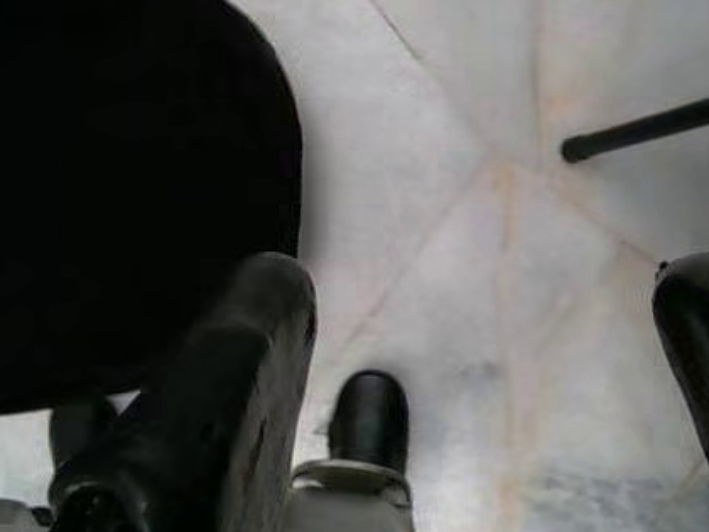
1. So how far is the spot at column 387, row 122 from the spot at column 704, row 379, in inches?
23.4
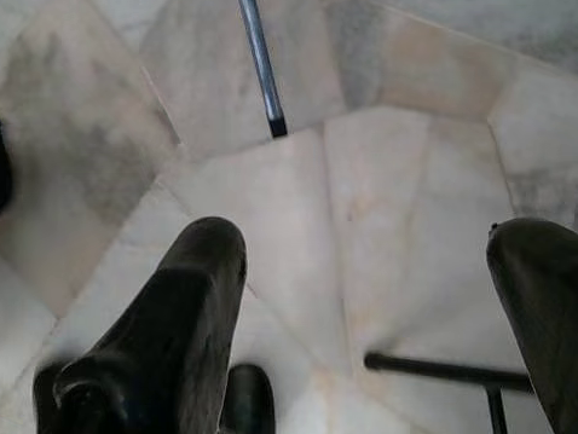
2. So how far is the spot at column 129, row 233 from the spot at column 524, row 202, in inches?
21.6
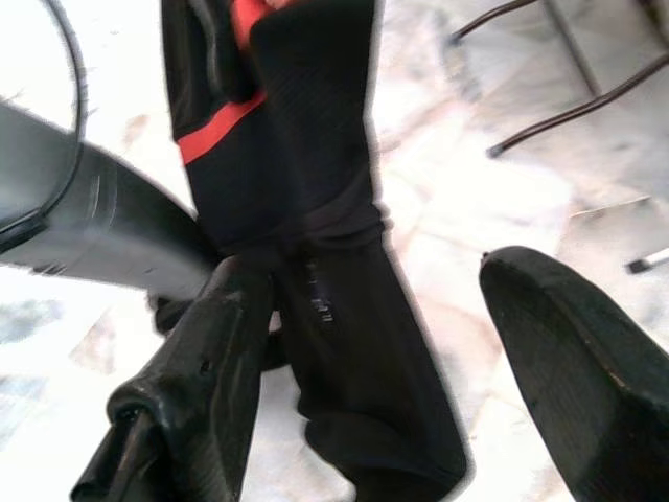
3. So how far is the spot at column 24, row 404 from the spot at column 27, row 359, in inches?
3.3
